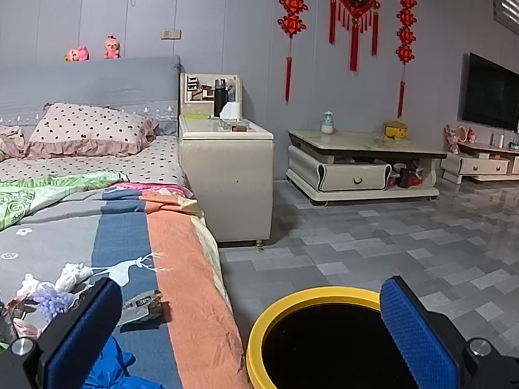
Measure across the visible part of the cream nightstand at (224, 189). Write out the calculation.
Actual span ≈ 57.0 cm
Edges: (224, 241), (226, 130)
Span in the image = √((226 − 224)² + (241 − 130)²) = 111 px
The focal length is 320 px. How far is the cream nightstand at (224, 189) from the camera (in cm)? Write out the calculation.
Depth = focal length × actual span / span in the image = 320 × 57.0 / 111 = 164.3 cm
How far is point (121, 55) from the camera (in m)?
2.25
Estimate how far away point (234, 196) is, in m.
1.57
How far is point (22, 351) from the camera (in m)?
0.06
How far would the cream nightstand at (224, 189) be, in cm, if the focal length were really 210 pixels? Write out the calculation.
Depth = focal length × actual span / span in the image = 210 × 57.0 / 111 = 107.8 cm
